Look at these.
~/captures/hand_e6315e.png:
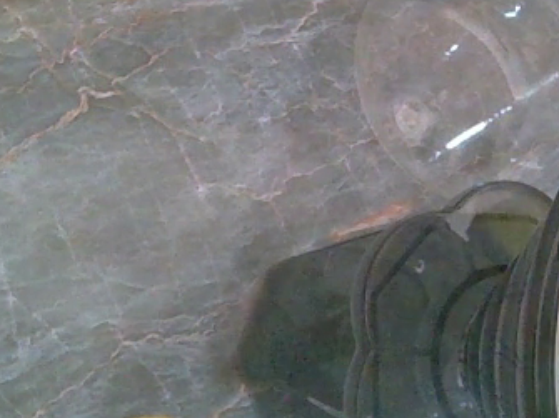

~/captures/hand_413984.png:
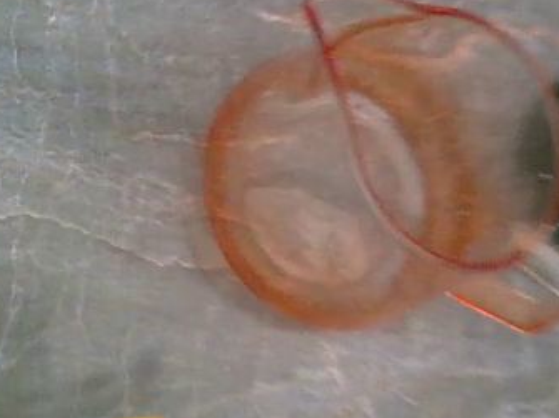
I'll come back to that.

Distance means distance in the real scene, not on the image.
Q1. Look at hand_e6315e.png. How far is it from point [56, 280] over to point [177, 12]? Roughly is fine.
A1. As the crow flies, point [56, 280] to point [177, 12] is 112mm.

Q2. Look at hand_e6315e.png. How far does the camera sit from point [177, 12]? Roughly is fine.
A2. The camera depth at point [177, 12] is 265mm.

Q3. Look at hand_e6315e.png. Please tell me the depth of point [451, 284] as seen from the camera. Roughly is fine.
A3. Point [451, 284] lies at roughly 167mm from the camera.

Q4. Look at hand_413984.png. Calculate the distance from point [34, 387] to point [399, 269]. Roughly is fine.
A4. The direct distance between point [34, 387] and point [399, 269] works out to 134mm.

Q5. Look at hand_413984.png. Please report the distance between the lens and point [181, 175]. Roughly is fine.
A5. From the lens, point [181, 175] is about 232mm away.

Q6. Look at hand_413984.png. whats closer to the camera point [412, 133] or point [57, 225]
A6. The nearer to the camera, of point [412, 133] and point [57, 225], is point [57, 225].

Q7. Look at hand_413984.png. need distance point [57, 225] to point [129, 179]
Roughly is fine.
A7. Point [129, 179] lies at a distance from point [57, 225] of about 27mm.

